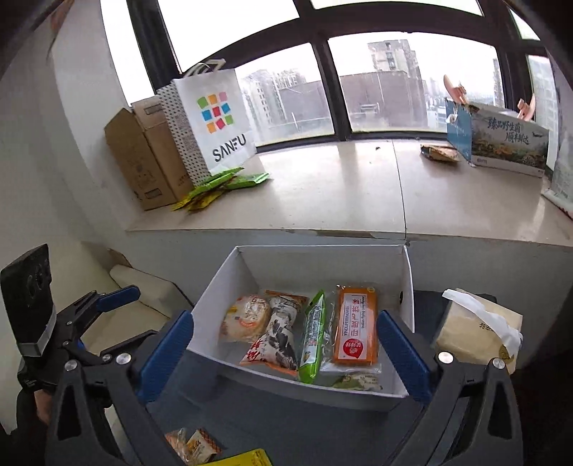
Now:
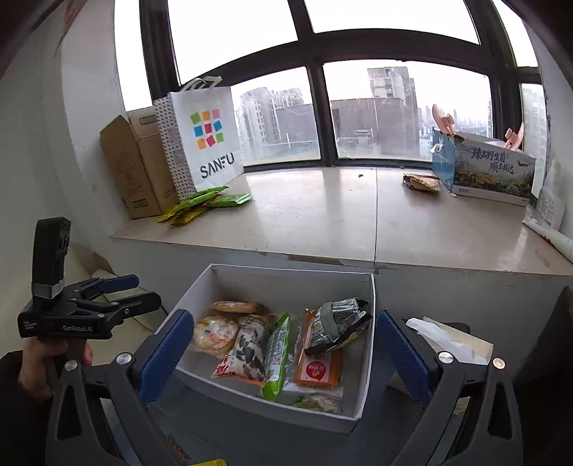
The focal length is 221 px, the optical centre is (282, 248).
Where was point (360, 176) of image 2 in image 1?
[377, 148]
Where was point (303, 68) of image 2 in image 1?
[308, 45]
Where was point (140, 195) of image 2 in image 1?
[152, 185]
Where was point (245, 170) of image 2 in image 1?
[258, 151]
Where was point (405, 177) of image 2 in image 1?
[423, 148]
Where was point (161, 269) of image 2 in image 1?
[181, 257]
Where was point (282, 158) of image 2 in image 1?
[294, 136]
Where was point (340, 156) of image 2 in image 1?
[354, 130]
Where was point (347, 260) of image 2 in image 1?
[378, 232]
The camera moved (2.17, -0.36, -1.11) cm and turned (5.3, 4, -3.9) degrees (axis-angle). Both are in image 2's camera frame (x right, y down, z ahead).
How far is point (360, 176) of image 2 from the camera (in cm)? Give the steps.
Match in image 1: (377, 148)
Lens distortion: too large to triangulate
Depth by eye ~ 63.1 cm
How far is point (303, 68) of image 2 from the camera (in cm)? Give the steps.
Match in image 1: (308, 45)
Lens distortion: too large to triangulate
Depth by eye ~ 61.0 cm
